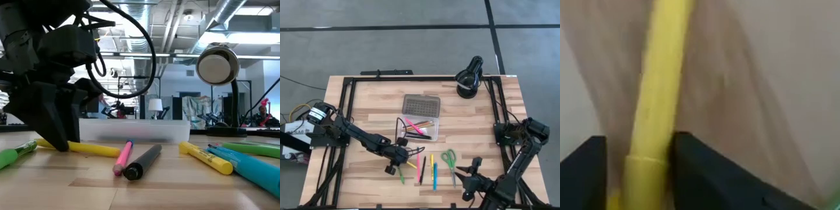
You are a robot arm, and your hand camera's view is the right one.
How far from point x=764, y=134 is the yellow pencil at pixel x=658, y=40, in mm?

The vector from the yellow pencil at pixel x=658, y=40 to point x=764, y=134 has a length of 35 millimeters.

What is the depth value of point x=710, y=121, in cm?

The distance from the camera to point x=710, y=121 is 10.9 centimeters.

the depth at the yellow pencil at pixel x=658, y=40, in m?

Seen from the camera, the yellow pencil at pixel x=658, y=40 lies at a depth of 0.103 meters.

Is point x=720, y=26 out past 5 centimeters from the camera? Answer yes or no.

yes

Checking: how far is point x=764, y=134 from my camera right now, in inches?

Measured from the camera, point x=764, y=134 is 4.4 inches away.

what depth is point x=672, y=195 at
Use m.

The z-distance from the camera to point x=672, y=195 is 0.102 meters.

